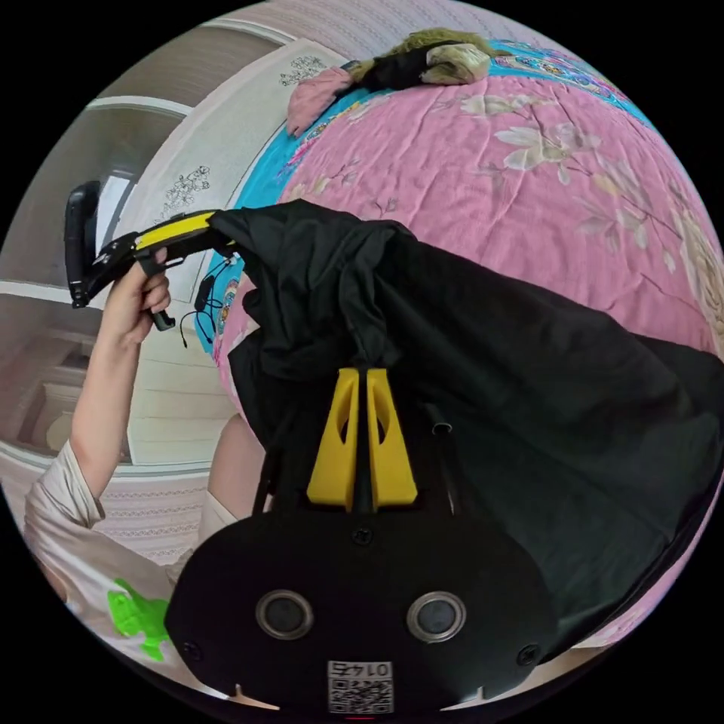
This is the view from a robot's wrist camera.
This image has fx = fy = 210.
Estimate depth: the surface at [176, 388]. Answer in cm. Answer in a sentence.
The estimated depth of the surface at [176, 388] from the camera is 96.6 centimetres.
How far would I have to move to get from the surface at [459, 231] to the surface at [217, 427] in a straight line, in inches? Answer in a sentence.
The straight-line distance between the surface at [459, 231] and the surface at [217, 427] is 63.3 inches.
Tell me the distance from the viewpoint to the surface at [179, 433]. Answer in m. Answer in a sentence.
The camera is separated from the surface at [179, 433] by 1.035 metres.
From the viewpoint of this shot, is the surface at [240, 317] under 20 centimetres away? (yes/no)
No.
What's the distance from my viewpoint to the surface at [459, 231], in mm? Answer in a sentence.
Relative to the camera, the surface at [459, 231] sits at a depth of 156 millimetres.
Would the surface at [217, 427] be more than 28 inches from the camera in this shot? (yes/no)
Yes.
